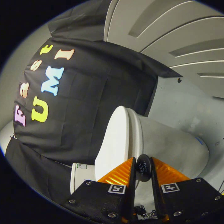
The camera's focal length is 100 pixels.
Find the real distance, not the image one, between the point at column 175, row 108 and the point at column 214, row 131. Measure in metres. A rough figure will do.

0.41

Answer this for the image: the point at column 76, row 133 closer to the camera than the point at column 172, row 121? Return a boolean.

False

How much more remote from the camera is the point at column 157, row 88 than the point at column 214, row 131 in metres? A rough figure will do.

0.79

Measure the point at column 76, row 133 to the point at column 157, row 88, straight line. Measure in metres. A rough figure will do.

1.15

